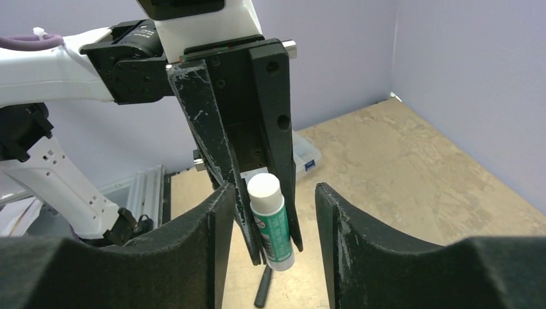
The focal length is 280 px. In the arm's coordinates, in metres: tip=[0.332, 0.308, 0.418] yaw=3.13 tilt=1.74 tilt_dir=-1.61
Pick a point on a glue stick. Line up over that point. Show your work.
Glue stick: pixel (268, 207)
Spot straight below the gripper: (274, 207)
Gap right in the image: about -0.003 m
Gap up in the image: about 0.001 m
Image right, in the arm's axes = (cos(yaw), sin(yaw)) = (cos(3.13), sin(3.13)) = (-1.000, 0.012)
Image up, in the arm's axes = (-sin(yaw), cos(yaw)) = (-0.012, -1.000)
Move = gap right * image right + gap up * image up = -0.003 * (-1.000, 0.012) + 0.001 * (-0.012, -1.000) = (0.003, -0.001) m
Target = tip + move = (0.332, 0.308) + (0.003, -0.001) = (0.335, 0.307) m
Distance to move = sqrt(0.003^2 + (-0.001)^2) = 0.003 m
Already lined up (within 0.02 m)? 0.003 < 0.02, so yes
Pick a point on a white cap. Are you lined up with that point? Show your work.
White cap: pixel (264, 185)
Spot straight below the gripper: (274, 207)
Gap right in the image: about -0.003 m
Gap up in the image: about 0.008 m
Image right, in the arm's axes = (cos(yaw), sin(yaw)) = (cos(3.13), sin(3.13)) = (-1.000, 0.012)
Image up, in the arm's axes = (-sin(yaw), cos(yaw)) = (-0.012, -1.000)
Move = gap right * image right + gap up * image up = -0.003 * (-1.000, 0.012) + 0.008 * (-0.012, -1.000) = (0.003, -0.008) m
Target = tip + move = (0.332, 0.308) + (0.003, -0.008) = (0.335, 0.300) m
Distance to move = sqrt(0.003^2 + (-0.008)^2) = 0.009 m
Lined up (within 0.02 m)? 0.009 < 0.02, so yes
